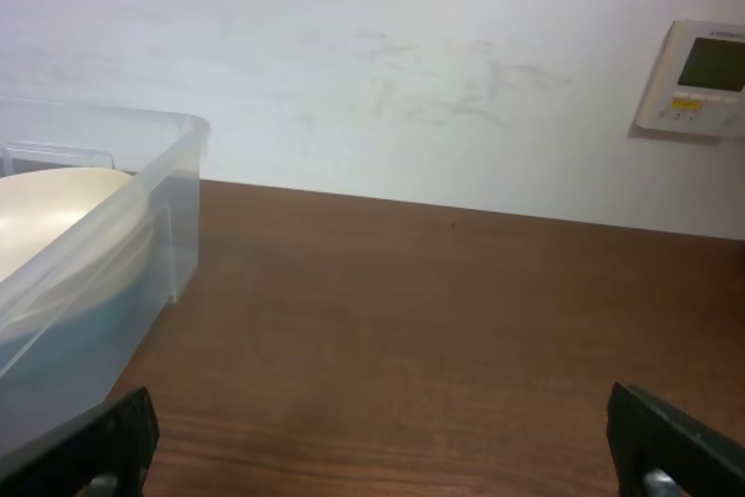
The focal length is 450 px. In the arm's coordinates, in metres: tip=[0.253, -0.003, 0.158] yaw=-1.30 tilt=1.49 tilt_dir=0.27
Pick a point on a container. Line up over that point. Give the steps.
Container: at (32, 349)
Spot straight below the gripper: below the picture
Error right in the picture ~ -0.149 m
Error up in the picture ~ 0.088 m
Picture right, in the arm's axes = (cos(yaw), sin(yaw)) = (cos(-1.30), sin(-1.30)) = (0.267, -0.964)
Picture up, in the arm's axes = (-sin(yaw), cos(yaw)) = (0.964, 0.267)
Move = error right * picture right + error up * picture up = -0.149 * (0.267, -0.964) + 0.088 * (0.964, 0.267) = (0.045, 0.167) m
New position = tip + move = (0.253, -0.003) + (0.045, 0.167) = (0.298, 0.164) m
Distance to move = sqrt(0.045**2 + 0.167**2) = 0.173 m
Lined up before the move (within 0.02 m)? 0.173 >= 0.02, so no
